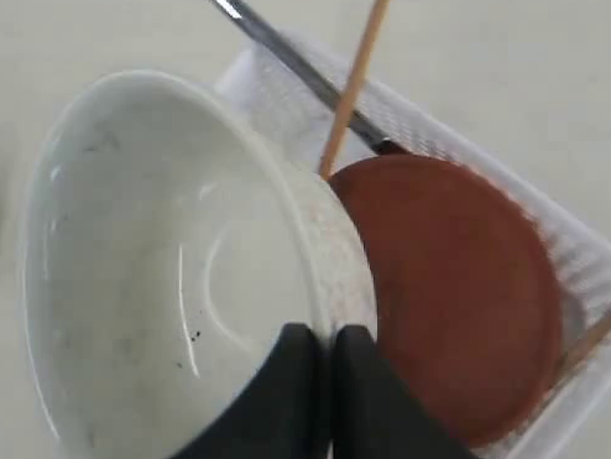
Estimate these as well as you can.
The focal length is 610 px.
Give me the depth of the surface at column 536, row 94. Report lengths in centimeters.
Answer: 34.8
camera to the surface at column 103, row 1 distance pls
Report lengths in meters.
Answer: 0.438
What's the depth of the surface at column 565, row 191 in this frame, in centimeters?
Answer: 33.5
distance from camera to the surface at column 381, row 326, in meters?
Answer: 0.322
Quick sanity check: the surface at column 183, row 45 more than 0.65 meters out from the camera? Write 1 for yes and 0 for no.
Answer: 0
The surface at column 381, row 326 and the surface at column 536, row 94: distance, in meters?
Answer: 0.159
